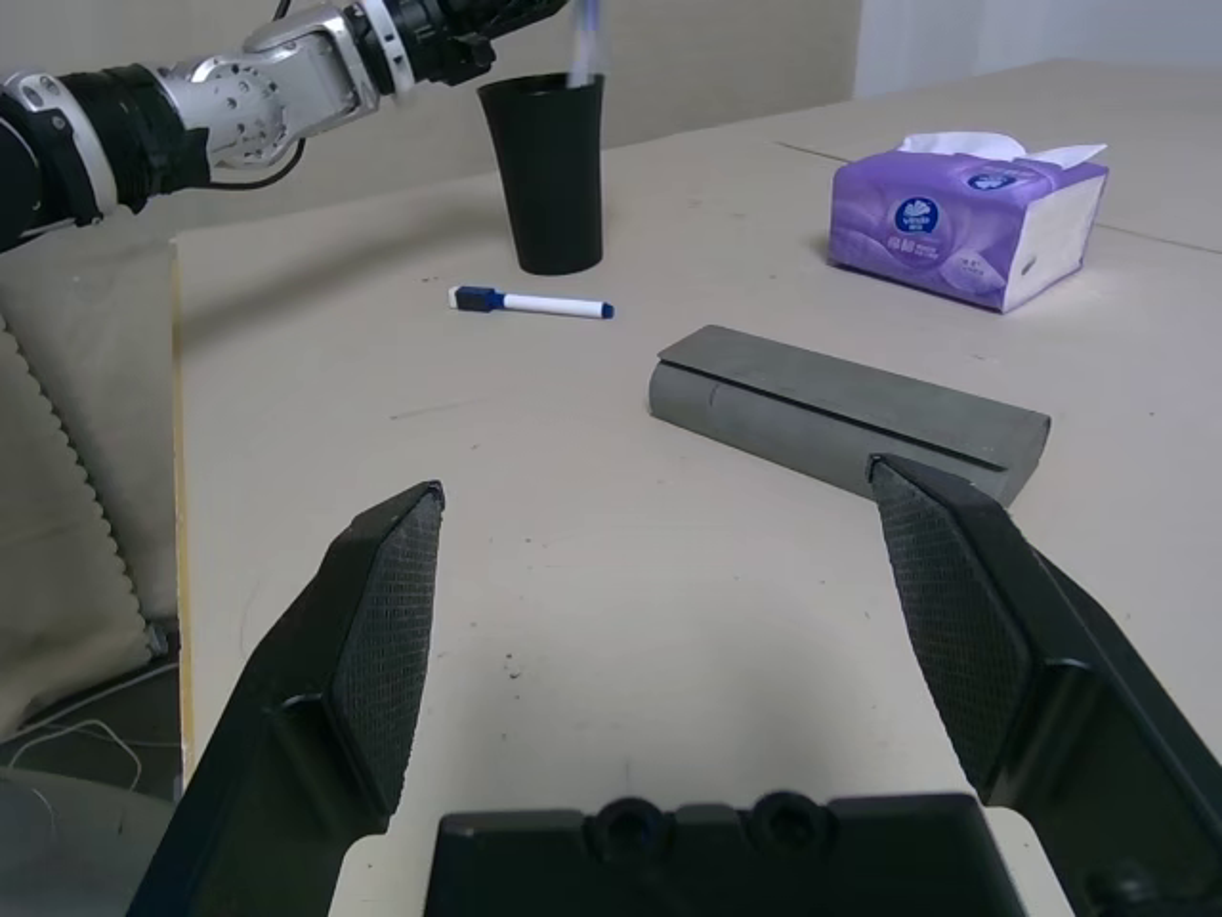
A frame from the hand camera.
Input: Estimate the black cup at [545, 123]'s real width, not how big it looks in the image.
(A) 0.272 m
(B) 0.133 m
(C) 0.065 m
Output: (C)
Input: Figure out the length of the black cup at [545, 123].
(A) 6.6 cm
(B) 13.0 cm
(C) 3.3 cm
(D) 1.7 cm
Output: (B)
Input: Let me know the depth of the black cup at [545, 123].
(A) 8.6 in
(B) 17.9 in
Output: (B)
